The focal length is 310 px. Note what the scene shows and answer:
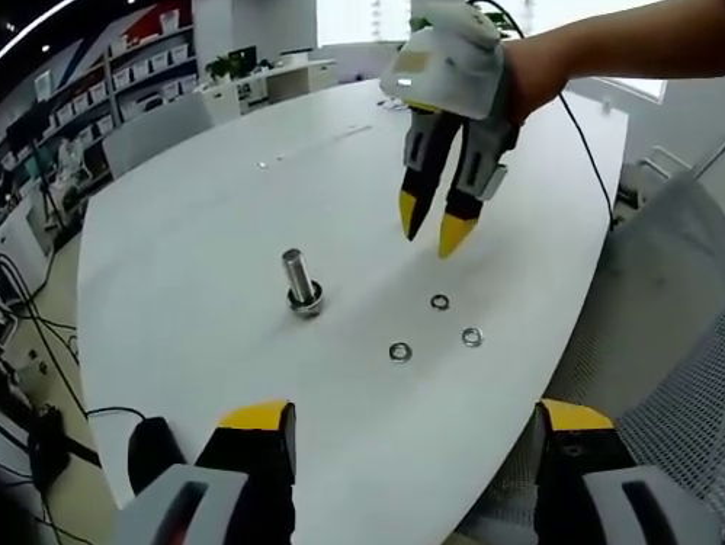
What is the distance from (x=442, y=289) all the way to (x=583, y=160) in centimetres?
56.9

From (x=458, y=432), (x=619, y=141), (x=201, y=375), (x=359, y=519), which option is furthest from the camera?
(x=619, y=141)

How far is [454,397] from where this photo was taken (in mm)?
218

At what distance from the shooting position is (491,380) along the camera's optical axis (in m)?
0.224

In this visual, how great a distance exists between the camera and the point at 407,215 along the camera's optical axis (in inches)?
10.69

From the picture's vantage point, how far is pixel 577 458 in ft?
0.190

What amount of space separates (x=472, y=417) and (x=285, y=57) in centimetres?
381.7

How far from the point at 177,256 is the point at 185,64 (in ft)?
14.080

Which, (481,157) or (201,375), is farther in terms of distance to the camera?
(201,375)

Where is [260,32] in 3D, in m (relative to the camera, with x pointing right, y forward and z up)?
(-1.685, 3.395, 3.527)

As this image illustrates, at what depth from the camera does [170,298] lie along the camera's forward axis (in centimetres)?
32.4

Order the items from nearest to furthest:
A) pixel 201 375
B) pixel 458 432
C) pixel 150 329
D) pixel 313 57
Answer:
pixel 458 432, pixel 201 375, pixel 150 329, pixel 313 57

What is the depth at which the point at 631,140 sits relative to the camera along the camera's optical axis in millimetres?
1557

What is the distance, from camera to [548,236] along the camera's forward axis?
1.150ft

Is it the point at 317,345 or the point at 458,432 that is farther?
the point at 317,345

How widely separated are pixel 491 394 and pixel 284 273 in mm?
243

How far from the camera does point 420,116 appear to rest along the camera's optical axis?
0.228 metres

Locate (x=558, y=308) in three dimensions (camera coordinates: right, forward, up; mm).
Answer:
(197, 265, -38)

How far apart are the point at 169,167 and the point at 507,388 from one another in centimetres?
87.5

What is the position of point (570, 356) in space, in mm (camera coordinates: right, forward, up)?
(195, 237, -82)

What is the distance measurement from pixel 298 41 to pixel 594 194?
4348 mm

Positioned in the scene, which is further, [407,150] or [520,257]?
[520,257]

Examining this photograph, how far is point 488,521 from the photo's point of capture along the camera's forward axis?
0.142 m
